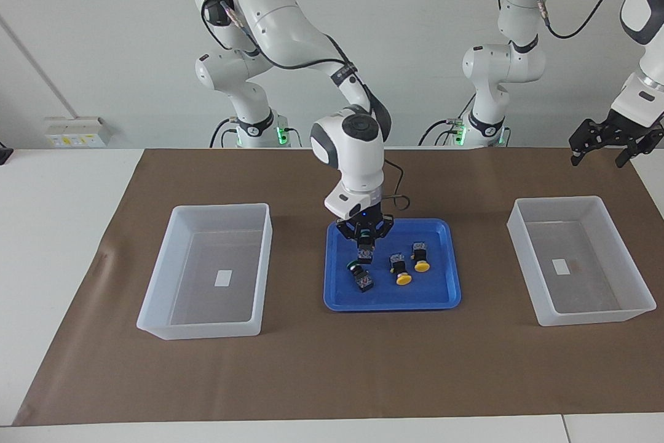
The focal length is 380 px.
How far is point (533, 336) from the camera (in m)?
0.887
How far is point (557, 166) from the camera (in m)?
1.209
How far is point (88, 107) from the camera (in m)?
1.798
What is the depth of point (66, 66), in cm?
162.4
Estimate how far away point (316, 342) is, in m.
0.869
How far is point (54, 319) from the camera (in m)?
0.884
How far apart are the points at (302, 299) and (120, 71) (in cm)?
146.4
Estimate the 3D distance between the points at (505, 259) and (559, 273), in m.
0.138
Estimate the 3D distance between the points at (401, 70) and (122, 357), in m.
1.488
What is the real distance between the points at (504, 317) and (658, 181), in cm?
73.9
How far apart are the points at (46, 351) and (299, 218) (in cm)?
64.0
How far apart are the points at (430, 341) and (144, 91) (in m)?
1.717
